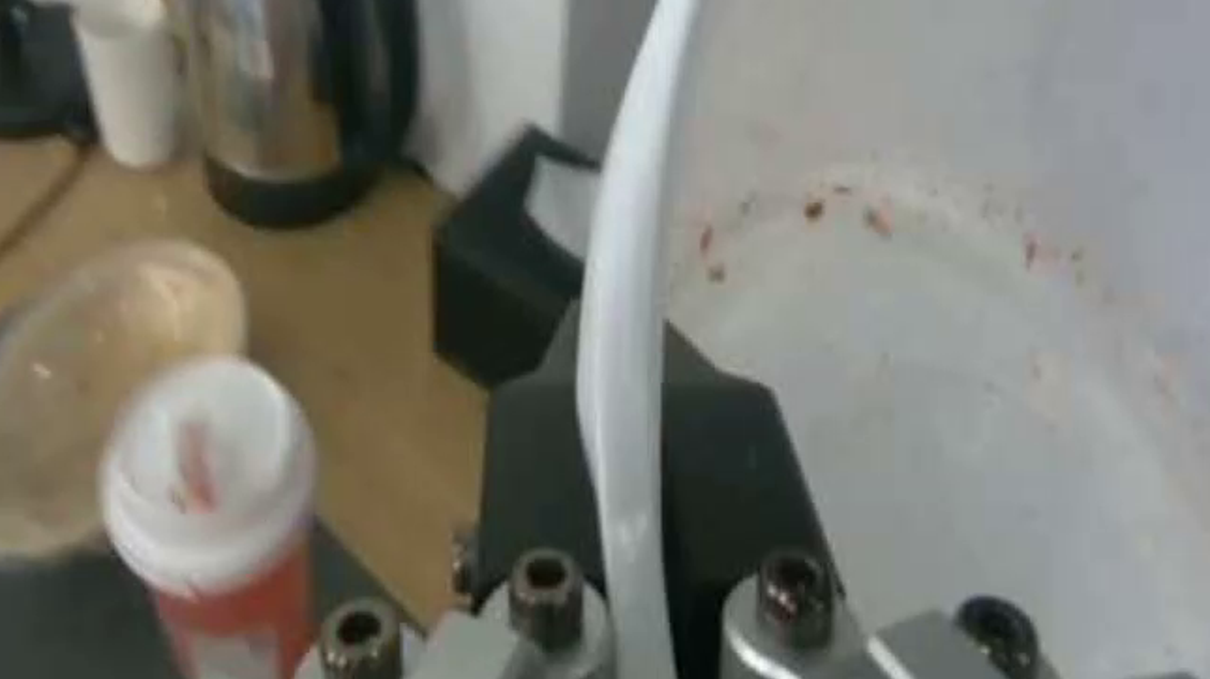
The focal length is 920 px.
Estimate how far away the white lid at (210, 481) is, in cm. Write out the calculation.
Actual span ≈ 8.9 cm
Opposite edges: (131, 402), (281, 552)
Span in the image = √((281 − 131)² + (552 − 402)²) = 212 px
Distance from the camera = focal length × actual span / span in the image = 920 × 8.9 / 212 = 38.6 cm
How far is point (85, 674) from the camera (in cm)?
52.6
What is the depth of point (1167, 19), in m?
0.190
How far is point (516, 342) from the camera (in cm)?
62.2
